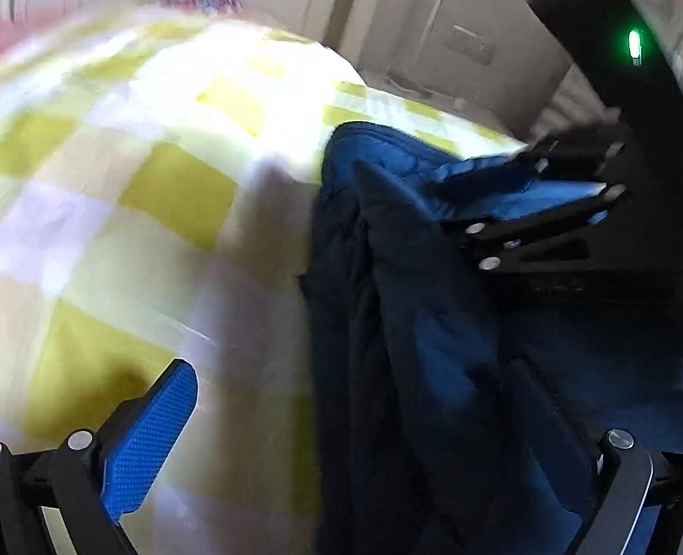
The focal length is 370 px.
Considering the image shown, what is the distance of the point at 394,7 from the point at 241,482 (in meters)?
1.230

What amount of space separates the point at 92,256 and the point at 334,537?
150mm

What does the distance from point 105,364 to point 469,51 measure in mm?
1304

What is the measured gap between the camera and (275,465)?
0.145 m

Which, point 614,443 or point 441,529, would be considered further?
point 441,529

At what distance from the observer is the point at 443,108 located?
0.991 m

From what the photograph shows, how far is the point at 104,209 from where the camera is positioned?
0.480ft

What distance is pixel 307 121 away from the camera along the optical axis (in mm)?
325

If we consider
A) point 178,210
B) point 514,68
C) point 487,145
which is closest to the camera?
point 178,210

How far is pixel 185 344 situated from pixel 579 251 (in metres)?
0.151

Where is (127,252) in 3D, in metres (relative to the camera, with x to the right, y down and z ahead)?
(-0.095, -0.010, 0.143)

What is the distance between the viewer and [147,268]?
14.7 centimetres

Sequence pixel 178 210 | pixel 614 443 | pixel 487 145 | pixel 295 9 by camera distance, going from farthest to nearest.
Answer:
1. pixel 295 9
2. pixel 487 145
3. pixel 178 210
4. pixel 614 443

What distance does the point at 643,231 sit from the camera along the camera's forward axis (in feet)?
0.256

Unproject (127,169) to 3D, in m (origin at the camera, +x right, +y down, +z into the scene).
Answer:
(-0.113, -0.055, 0.164)

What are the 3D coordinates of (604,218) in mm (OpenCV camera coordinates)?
(78, -17, 89)

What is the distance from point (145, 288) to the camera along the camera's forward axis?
14.3cm

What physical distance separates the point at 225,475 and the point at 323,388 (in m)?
0.056

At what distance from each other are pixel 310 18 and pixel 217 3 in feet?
1.110

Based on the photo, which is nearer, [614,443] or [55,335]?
[614,443]

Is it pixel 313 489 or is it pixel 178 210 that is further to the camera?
pixel 178 210

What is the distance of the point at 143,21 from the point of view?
29.9 centimetres

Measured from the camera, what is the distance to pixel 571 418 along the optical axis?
7.5 cm
